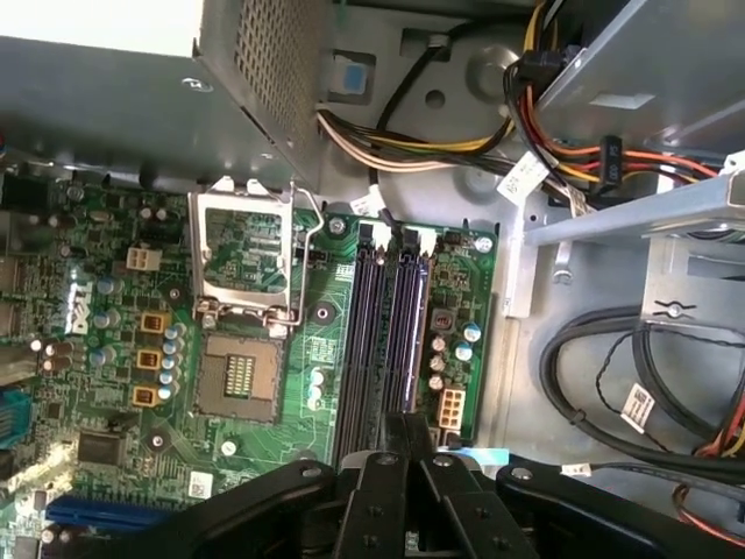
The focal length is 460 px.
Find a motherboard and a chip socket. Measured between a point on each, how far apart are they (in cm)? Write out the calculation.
Motherboard: pixel (203, 340), depth ≈ 22.5 cm
Chip socket: pixel (239, 367), depth ≈ 22.7 cm
Difference across the image ≈ 2.2 cm
Depth difference = 22.7 - 22.5 = 0.2 cm
Distance = √(difference across the image² + depth difference²) = √(2.2² + 0.2²) = 2.2 cm
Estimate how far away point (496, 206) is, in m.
0.23
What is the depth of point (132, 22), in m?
0.08
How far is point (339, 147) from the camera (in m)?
0.23
